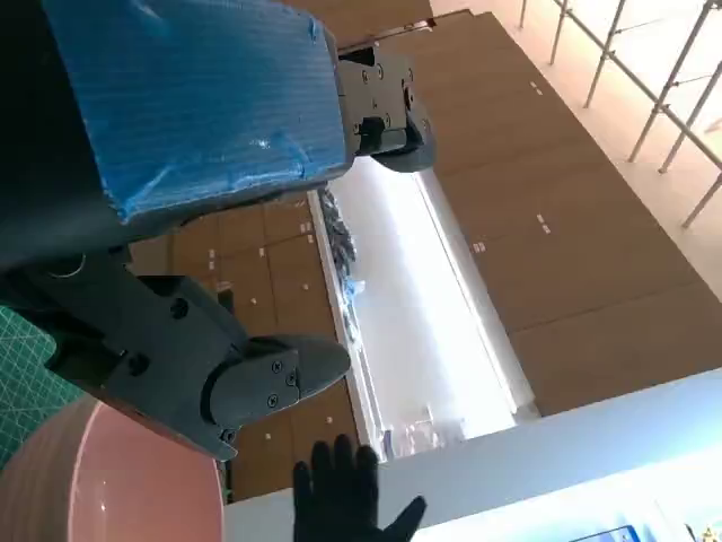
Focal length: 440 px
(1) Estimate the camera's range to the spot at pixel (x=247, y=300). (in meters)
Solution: The depth is 2.192 m.
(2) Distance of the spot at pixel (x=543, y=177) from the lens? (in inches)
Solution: The camera is 86.4 in from the spot at pixel (x=543, y=177).
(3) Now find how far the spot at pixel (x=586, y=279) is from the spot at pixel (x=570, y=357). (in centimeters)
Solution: 36.4 cm or so.
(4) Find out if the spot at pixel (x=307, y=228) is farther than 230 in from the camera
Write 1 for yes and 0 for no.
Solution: 0
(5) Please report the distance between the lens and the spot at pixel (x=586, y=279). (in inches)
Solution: Maybe 73.8 in.
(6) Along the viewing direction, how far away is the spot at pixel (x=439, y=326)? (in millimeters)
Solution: 2164 mm or so.
